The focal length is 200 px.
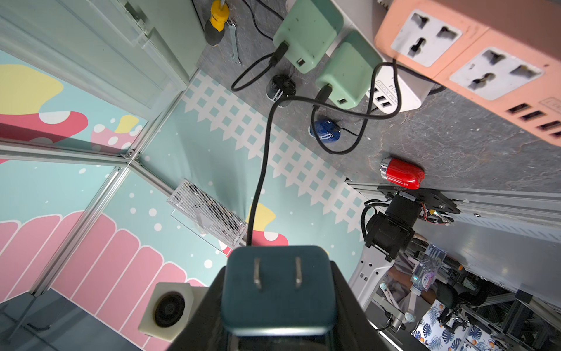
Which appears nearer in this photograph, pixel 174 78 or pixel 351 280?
pixel 174 78

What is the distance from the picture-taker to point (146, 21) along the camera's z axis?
272 mm

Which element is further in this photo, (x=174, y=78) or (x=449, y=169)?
(x=174, y=78)

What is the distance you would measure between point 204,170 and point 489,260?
93.5 centimetres

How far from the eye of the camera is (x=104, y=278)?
750mm

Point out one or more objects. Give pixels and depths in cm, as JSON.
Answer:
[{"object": "adapter", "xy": [278, 289], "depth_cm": 7.3}]

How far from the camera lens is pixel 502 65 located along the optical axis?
12.6cm

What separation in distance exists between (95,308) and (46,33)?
933 millimetres

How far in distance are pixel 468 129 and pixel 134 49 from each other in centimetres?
45.8

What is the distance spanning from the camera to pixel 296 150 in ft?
2.62

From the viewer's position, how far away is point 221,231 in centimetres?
61.7

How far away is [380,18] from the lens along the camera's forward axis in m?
0.17

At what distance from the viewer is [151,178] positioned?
2.422 feet

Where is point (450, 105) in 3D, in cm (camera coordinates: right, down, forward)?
(18.8, -6.4, 21.0)

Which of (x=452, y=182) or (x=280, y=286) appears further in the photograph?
(x=452, y=182)

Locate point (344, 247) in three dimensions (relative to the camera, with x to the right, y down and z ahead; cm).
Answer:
(27.9, 29.2, 80.0)

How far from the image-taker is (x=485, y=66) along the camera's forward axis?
132 millimetres
